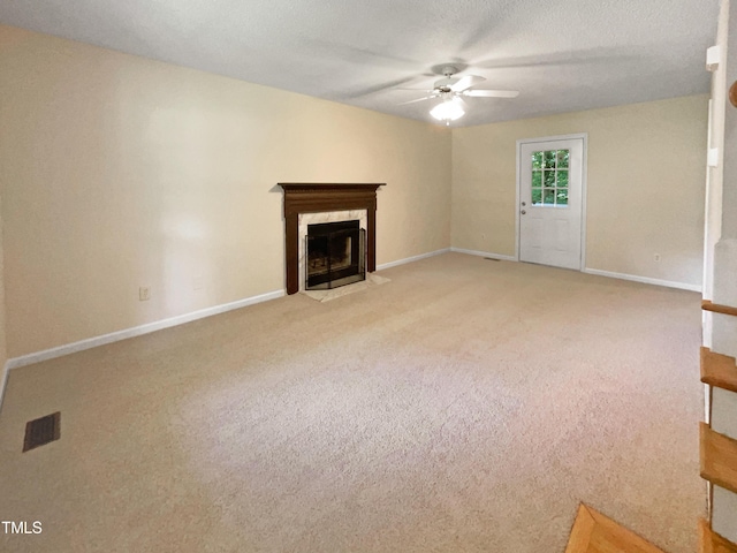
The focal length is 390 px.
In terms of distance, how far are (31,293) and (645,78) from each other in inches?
230

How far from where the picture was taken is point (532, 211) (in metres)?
6.30

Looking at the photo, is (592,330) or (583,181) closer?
(592,330)

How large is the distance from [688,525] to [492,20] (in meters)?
2.88

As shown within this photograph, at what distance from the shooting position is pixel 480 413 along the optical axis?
221 cm

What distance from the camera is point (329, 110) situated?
4.96 meters

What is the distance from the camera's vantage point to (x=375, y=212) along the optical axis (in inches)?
227

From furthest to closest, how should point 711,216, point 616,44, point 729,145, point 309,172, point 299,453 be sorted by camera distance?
point 309,172 > point 616,44 > point 711,216 > point 299,453 > point 729,145

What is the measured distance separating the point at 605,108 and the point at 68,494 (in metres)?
6.60

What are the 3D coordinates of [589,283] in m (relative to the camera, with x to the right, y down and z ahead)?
(2.90, 0.10, 5.11)

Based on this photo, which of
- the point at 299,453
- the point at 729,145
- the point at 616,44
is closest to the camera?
the point at 729,145

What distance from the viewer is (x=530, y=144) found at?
6148 mm

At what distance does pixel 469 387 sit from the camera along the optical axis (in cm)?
249

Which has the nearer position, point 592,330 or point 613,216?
point 592,330

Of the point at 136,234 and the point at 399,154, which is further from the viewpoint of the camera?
the point at 399,154

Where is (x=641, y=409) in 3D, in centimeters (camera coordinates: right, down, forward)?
(157, 76, 222)

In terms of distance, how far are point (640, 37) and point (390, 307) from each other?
307cm

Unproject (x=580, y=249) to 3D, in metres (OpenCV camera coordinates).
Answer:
(3.18, -0.40, 5.80)

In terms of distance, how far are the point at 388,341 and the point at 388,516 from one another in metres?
1.82

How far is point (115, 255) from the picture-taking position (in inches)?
130

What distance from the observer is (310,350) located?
3105mm

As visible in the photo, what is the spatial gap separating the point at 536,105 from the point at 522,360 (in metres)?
3.82

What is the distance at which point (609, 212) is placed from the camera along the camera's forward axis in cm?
542
